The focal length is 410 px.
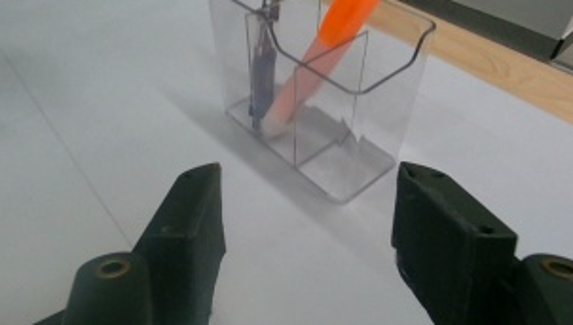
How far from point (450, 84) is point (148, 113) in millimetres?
247

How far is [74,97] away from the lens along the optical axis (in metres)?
0.339

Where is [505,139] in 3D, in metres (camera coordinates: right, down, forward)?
(0.157, -0.016, 0.302)

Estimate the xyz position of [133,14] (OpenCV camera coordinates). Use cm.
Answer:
(-16.3, -15.7, 43.5)

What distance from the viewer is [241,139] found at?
30.3 cm

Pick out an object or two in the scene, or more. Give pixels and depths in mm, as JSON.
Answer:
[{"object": "orange highlighter", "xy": [336, 25], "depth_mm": 231}, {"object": "pen holder", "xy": [365, 126], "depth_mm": 220}]

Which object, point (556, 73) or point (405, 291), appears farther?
point (556, 73)

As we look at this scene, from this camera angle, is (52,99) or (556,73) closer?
(52,99)

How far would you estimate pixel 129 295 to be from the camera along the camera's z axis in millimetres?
59

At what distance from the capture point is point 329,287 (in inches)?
8.71

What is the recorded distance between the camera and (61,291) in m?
0.221

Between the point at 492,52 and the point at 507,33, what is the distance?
1.388m

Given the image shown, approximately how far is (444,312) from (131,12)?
1.476 feet

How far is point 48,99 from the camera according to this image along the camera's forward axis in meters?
0.337

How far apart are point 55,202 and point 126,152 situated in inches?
2.25

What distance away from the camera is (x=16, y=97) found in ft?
1.111

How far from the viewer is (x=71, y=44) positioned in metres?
0.395
